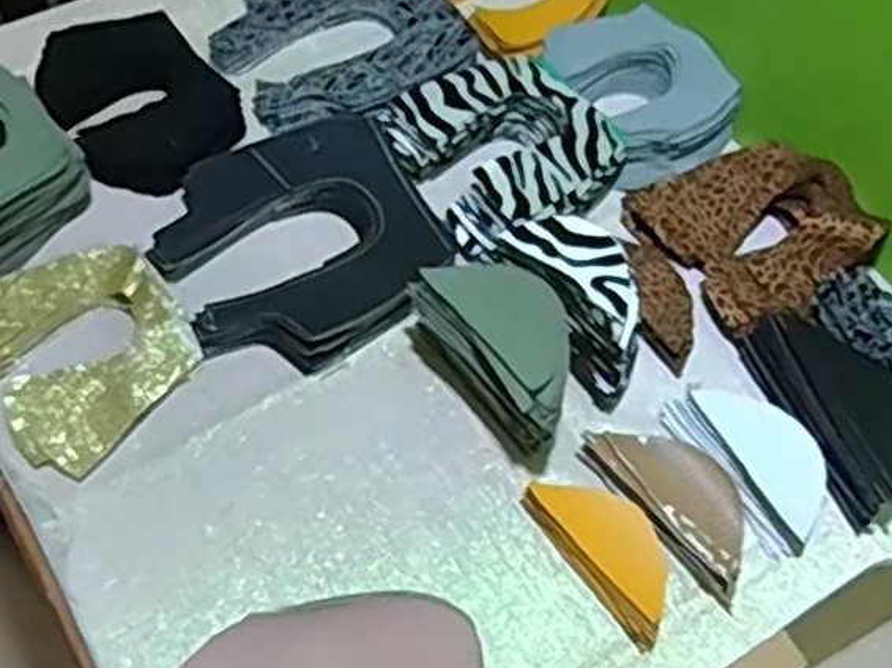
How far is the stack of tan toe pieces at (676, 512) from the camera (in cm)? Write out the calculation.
Endpoints: (587, 434), (735, 594)
Real span ≈ 13.5 cm
Apparent span = √((735 - 587)² + (594 - 434)²) = 218 px
Focal length ≈ 1020 px
Distance = focal length × real span / apparent span = 1020 × 13.5 / 218 = 63.2 cm
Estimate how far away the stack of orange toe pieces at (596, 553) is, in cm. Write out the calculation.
Endpoints: (528, 484), (655, 642)
Real span ≈ 12.2 cm
Apparent span = √((655 - 528)² + (642 - 484)²) = 203 px
Distance = focal length × real span / apparent span = 1020 × 12.2 / 203 = 61.3 cm
